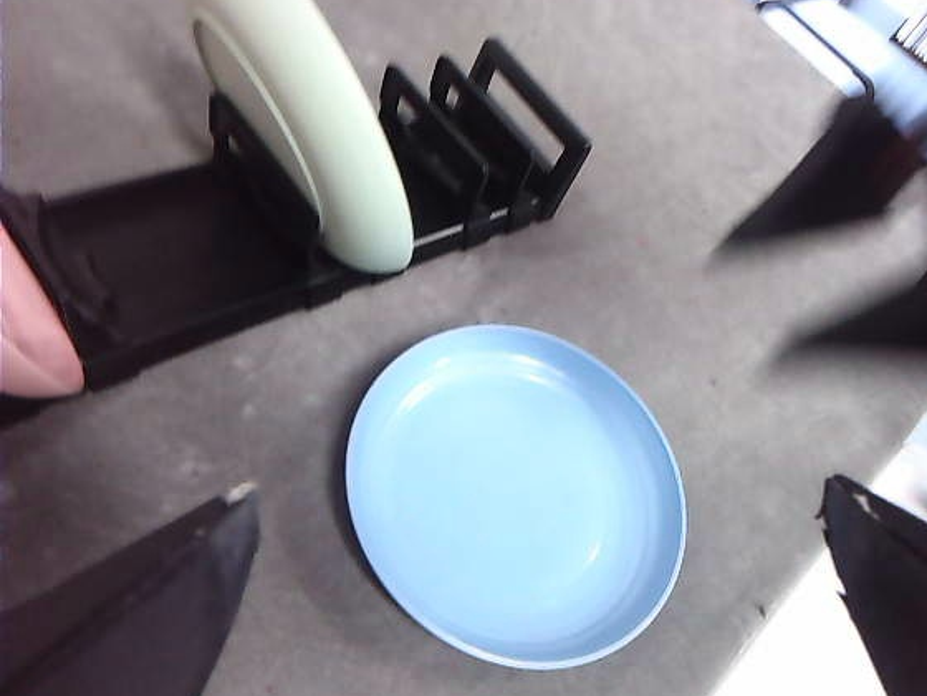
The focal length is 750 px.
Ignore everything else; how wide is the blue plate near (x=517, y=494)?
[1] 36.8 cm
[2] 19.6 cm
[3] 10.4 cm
2
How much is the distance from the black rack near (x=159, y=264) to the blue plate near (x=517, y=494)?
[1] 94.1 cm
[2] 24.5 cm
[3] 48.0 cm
2
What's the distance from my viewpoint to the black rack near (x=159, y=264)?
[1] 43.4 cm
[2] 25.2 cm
1
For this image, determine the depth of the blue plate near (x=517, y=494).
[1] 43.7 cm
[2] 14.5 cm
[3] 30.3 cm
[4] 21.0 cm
1
